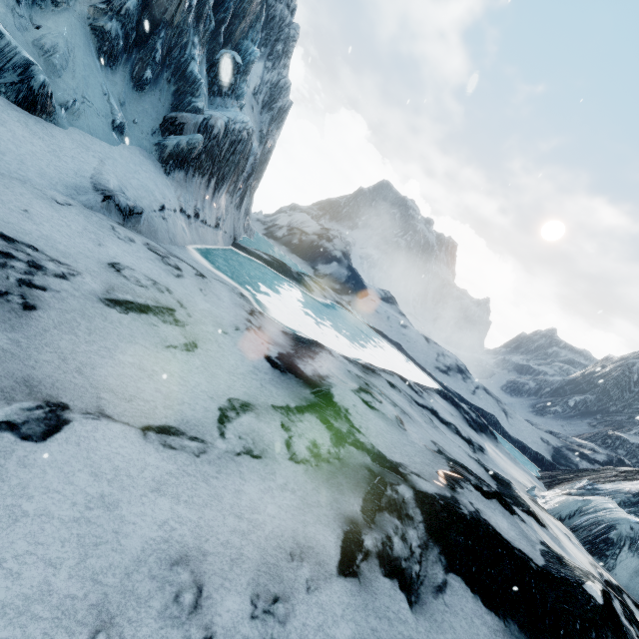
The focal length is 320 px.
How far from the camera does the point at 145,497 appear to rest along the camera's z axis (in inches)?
110

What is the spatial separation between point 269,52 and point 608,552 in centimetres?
3531

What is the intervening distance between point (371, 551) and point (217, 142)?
16.2 meters

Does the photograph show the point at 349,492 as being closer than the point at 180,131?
Yes

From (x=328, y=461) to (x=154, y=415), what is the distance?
8.54ft

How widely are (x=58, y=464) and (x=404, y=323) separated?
1530 inches

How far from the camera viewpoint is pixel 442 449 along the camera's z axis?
821cm

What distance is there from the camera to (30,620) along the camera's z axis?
1.83 m

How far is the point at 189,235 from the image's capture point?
13.3 meters

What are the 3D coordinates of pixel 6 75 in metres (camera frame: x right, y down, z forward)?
(-7.26, -5.66, 7.41)

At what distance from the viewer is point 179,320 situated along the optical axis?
19.6 feet

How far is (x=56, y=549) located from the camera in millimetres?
2145

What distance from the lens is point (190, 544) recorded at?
2.72 meters

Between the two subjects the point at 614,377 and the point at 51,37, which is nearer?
the point at 51,37

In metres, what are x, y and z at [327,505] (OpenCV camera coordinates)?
(0.11, 2.41, 4.14)

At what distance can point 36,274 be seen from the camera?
13.8 feet

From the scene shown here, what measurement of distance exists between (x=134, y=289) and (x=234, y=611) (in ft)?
16.4

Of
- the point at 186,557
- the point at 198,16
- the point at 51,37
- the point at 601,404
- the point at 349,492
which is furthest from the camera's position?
the point at 601,404

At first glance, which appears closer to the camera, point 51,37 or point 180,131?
point 51,37

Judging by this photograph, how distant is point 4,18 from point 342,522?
1344 centimetres

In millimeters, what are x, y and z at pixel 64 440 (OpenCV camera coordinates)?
(-2191, 1042, 2744)

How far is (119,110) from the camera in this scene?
11062 millimetres

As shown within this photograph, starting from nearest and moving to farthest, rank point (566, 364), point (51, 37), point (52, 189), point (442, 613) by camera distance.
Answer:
point (442, 613) → point (52, 189) → point (51, 37) → point (566, 364)
